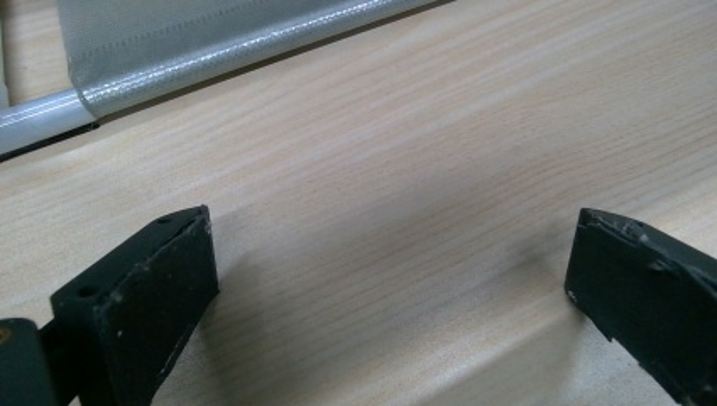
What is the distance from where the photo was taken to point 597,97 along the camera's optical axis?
128 millimetres

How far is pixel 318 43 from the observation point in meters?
0.140

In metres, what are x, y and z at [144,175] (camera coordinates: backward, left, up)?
(-0.116, 0.068, 0.009)

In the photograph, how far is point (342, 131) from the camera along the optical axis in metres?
0.124

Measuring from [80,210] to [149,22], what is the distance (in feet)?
0.246

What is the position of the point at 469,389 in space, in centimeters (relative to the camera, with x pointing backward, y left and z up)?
(-9.0, -2.7, -4.6)

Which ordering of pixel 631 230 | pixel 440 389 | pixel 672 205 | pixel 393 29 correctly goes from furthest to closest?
pixel 393 29
pixel 672 205
pixel 440 389
pixel 631 230

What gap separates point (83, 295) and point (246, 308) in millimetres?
45

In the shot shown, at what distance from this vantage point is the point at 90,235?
107 mm

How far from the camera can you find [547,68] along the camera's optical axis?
0.134m

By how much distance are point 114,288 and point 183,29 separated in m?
0.112

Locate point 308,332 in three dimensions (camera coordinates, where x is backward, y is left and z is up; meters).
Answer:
(-0.096, 0.013, -0.034)

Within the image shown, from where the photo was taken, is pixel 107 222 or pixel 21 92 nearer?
pixel 107 222

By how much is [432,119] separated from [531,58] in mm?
48

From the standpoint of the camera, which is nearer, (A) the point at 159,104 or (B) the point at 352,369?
(B) the point at 352,369

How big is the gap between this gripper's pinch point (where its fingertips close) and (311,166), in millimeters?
31

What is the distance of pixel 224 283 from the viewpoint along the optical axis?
10.1 centimetres

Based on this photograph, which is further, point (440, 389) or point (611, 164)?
point (611, 164)

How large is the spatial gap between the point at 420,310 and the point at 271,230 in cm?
4.8

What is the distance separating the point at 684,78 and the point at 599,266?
0.105 m

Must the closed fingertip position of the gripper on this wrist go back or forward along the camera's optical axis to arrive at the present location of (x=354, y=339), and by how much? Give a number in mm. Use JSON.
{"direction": "back", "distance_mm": 18}

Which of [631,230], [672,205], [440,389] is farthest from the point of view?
[672,205]

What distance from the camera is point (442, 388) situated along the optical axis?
90 millimetres

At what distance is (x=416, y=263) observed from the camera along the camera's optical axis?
0.341 feet

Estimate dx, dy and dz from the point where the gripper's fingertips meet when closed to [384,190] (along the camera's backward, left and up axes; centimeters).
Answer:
(0.0, 0.2, 1.1)

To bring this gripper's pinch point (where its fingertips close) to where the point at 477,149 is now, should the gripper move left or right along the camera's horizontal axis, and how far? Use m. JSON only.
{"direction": "right", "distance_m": 0.029}

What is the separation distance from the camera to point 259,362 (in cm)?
9.3
